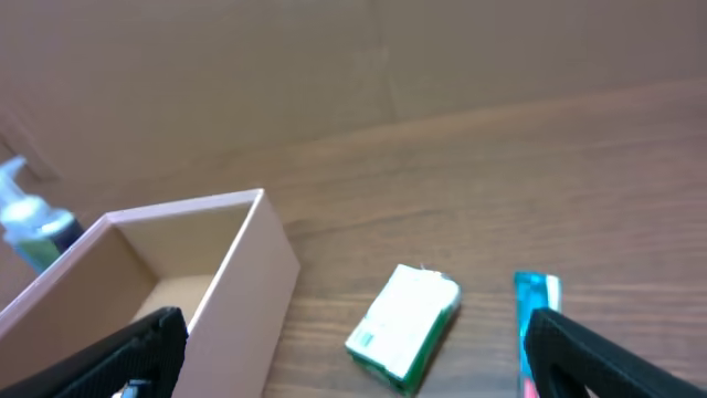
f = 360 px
* **range to the point at (438, 166):** 19.0 in
* **sensor-to-point at (161, 294) distance:** 15.9 in
* **point-to-point distance the point at (161, 294)–the point at (284, 127):** 14.4 in
* **the point at (96, 227) z distance from camera:** 14.1 in
* **the point at (634, 132) rearward offset from the point at (59, 357):** 5.0 in
* **the point at (444, 72) camera depth:** 22.1 in
* **the point at (96, 227) / the point at (634, 132) distance:** 24.4 in
* **dist the point at (59, 357) to the point at (438, 166):** 17.6 in
